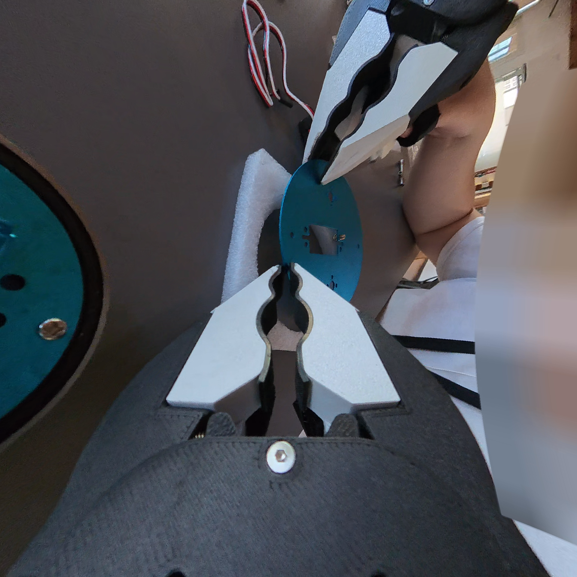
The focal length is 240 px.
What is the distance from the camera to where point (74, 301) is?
7.2 cm

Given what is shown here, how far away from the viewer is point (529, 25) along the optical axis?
4.478 meters

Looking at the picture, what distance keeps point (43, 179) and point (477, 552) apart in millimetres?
129

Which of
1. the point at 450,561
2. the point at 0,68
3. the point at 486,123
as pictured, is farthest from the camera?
the point at 486,123

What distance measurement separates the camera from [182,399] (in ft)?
0.214

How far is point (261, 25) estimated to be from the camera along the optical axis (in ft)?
0.540

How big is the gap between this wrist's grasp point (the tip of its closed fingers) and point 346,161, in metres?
0.084

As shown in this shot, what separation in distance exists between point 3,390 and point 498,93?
770.4cm

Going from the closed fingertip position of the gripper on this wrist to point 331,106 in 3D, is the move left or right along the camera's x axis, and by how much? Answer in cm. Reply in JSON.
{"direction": "right", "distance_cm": 2.9}

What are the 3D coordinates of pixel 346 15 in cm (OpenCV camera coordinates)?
(3.8, -18.1, 16.1)

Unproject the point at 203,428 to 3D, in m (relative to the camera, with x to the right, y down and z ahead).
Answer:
(-0.021, 0.035, 0.061)

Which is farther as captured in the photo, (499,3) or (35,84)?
(499,3)

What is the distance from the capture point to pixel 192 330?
0.088 metres

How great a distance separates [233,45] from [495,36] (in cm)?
15.2

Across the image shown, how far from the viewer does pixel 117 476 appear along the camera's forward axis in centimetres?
5.1

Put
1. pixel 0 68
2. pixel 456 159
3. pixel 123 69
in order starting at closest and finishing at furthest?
pixel 0 68
pixel 123 69
pixel 456 159

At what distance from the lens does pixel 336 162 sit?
0.542 feet

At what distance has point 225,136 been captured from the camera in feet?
0.461

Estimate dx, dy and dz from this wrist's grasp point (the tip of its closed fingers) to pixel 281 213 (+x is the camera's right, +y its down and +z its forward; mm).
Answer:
(-4, -33, -1)

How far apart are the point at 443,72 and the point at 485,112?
0.369ft

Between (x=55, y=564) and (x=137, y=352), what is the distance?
2.72 inches

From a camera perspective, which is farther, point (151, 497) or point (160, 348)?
point (160, 348)

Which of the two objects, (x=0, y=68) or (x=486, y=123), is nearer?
(x=0, y=68)

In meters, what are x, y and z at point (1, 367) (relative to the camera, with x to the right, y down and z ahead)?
(-0.072, 0.020, 0.061)

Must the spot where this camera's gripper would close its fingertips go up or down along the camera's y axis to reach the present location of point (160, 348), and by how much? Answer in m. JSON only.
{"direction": "down", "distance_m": 0.041}

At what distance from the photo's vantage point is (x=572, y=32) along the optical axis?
424.9 cm

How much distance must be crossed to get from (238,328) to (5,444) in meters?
0.065
